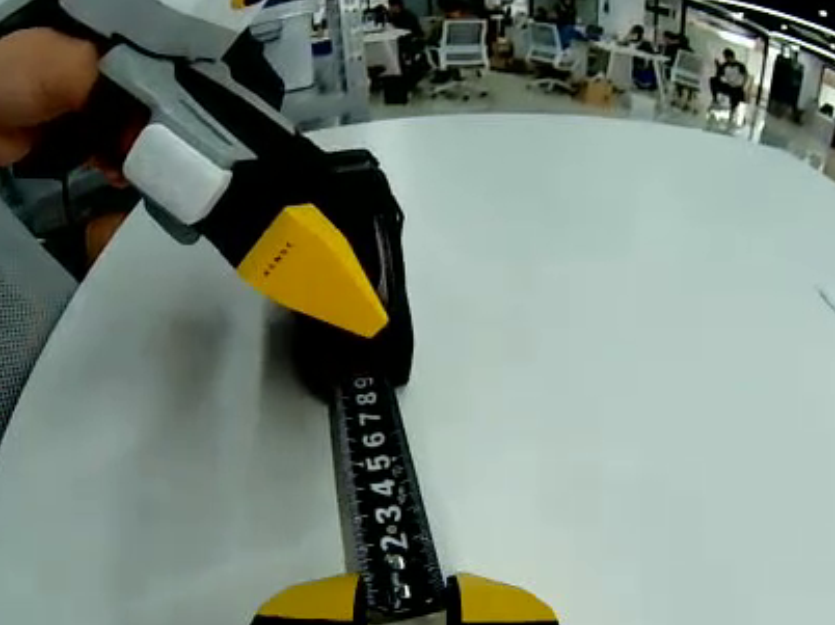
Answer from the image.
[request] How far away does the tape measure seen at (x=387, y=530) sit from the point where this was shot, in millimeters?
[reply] 120 millimeters
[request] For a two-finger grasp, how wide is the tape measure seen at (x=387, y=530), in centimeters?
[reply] 2.5 centimeters
